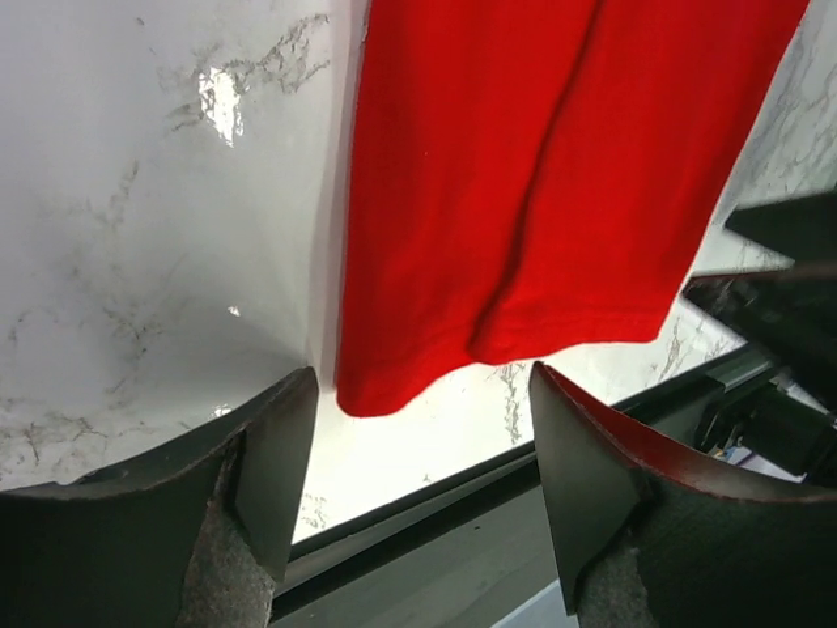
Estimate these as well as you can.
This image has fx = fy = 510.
### Please report the distance between the lens and the red cloth at (x=547, y=144).
A. 305mm B. 572mm C. 1072mm D. 163mm
D. 163mm

### With respect to the gripper, is the red cloth at (x=547, y=144) located on the left or on the right?
A. right B. left
A. right

